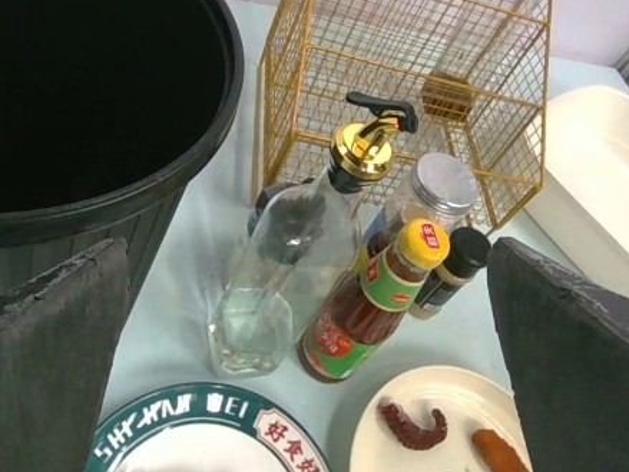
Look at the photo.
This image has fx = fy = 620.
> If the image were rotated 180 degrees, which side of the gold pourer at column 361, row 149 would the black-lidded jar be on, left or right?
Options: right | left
left
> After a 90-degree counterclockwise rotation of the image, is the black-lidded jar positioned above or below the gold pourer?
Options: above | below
above
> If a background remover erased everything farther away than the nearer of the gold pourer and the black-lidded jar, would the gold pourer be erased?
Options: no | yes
no
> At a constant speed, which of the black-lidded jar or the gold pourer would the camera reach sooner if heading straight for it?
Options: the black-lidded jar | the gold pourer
the gold pourer
